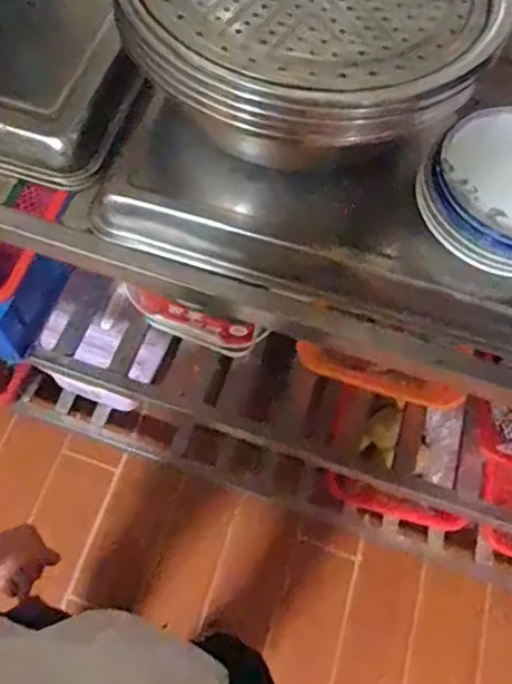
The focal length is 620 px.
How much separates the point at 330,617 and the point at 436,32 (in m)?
1.168

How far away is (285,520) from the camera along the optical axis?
4.683 feet

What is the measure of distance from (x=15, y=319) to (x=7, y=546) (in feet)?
1.405

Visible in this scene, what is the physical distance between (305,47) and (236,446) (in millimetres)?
1064

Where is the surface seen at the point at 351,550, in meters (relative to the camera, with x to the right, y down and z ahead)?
(0.202, 0.446, 1.423)

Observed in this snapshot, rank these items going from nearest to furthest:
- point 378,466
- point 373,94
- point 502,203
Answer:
point 373,94, point 502,203, point 378,466

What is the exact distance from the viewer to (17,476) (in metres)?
1.426

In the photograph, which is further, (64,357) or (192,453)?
(192,453)

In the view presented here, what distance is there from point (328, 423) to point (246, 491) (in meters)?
0.260

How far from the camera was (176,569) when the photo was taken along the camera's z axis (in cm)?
144.8

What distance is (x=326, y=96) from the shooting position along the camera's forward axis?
18.99 inches

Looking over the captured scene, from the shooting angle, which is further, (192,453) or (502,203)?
(192,453)

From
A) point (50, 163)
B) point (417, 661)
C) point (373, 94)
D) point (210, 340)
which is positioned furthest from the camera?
point (417, 661)

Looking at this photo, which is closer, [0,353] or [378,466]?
[0,353]

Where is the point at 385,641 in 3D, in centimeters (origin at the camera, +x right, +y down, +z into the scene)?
(27.8, 64.5, 145.7)

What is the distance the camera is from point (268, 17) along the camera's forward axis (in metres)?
0.512

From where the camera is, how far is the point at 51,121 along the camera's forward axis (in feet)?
2.083

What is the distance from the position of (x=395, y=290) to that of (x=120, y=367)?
56.5cm

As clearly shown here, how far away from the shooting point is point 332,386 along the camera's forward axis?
134.6 centimetres

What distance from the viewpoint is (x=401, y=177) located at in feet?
2.224

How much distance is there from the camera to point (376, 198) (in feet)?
2.266

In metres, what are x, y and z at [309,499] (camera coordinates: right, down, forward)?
(0.114, 0.338, 1.417)

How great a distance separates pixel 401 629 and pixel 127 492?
0.671 m
